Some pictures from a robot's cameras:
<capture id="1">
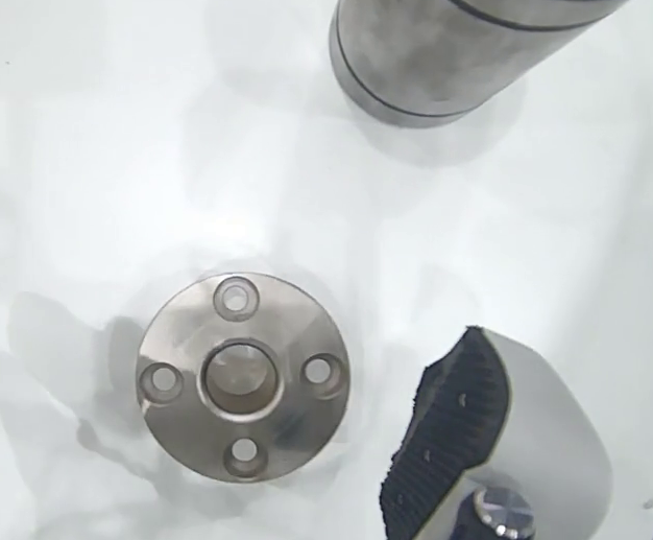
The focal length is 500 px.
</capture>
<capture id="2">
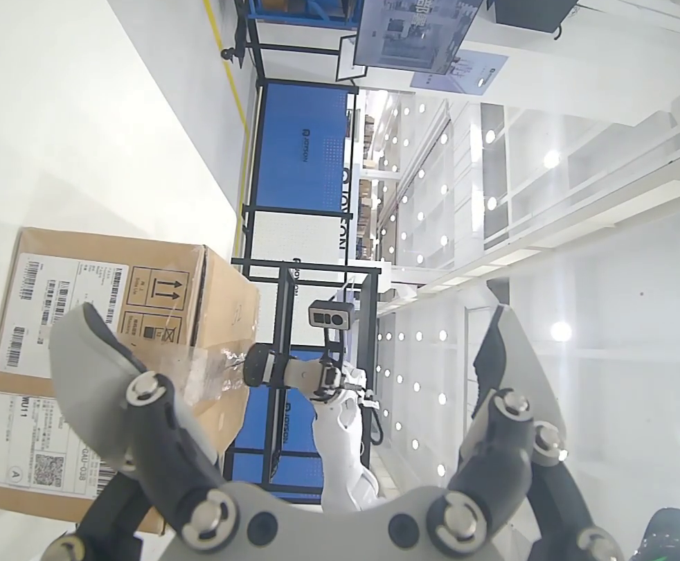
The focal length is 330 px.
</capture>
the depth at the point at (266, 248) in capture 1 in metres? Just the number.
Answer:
0.154
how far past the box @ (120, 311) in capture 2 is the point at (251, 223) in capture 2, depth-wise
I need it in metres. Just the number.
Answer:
3.218
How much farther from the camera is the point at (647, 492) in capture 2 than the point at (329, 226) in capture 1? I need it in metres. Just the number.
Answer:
3.431
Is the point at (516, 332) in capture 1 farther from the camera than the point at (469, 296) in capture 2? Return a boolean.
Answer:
false
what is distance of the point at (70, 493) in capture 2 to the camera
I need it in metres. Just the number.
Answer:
0.233
